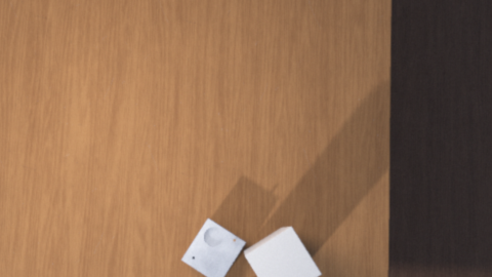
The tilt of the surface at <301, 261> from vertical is 90 degrees.
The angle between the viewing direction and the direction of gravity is 10 degrees.
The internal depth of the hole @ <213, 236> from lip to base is 0.008 metres.
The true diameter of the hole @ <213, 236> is 0.035 metres.
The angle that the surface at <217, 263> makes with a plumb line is 90 degrees.
